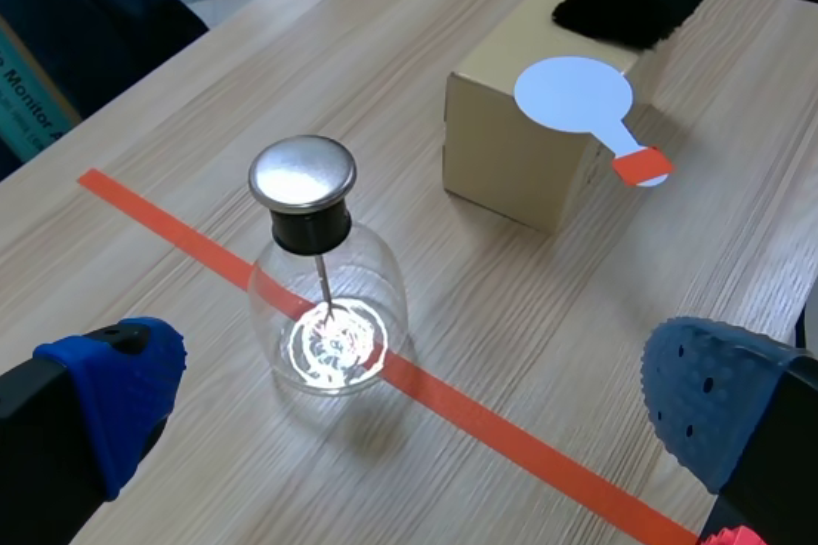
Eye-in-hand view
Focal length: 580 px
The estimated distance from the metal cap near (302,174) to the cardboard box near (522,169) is 19.0 cm.
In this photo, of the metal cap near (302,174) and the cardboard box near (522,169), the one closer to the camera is the metal cap.
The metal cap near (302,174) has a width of 4.8 cm.
